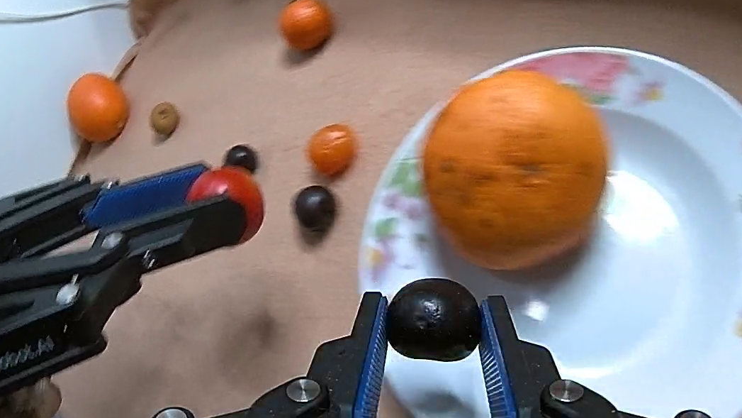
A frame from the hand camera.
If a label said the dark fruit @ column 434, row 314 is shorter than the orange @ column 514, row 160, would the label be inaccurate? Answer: no
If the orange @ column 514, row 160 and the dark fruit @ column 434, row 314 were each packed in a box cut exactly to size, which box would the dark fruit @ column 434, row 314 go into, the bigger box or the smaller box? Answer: the smaller box
